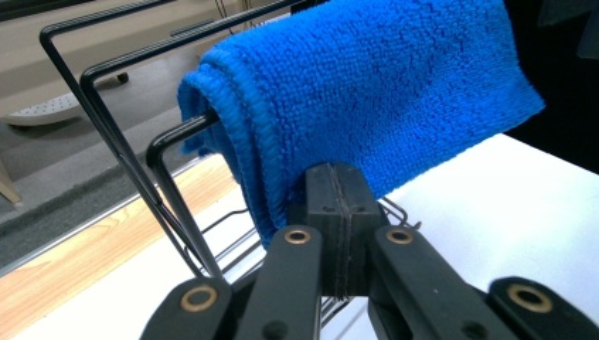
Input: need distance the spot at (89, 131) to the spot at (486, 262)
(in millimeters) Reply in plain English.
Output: The segment joining the spot at (89, 131) and the spot at (486, 262) has a length of 1692 millimeters.
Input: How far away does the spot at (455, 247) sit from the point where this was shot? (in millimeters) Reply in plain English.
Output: Measured from the camera, the spot at (455, 247) is 347 millimeters away.
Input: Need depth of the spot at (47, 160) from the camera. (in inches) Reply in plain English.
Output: From the lens, the spot at (47, 160) is about 52.6 inches away.
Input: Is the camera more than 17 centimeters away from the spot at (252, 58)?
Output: Nope
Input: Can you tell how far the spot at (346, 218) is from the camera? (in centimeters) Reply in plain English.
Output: The camera sees the spot at (346, 218) at a depth of 7.9 centimeters.
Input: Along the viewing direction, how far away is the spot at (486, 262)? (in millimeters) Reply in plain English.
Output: The spot at (486, 262) appears at a camera distance of 333 millimeters.
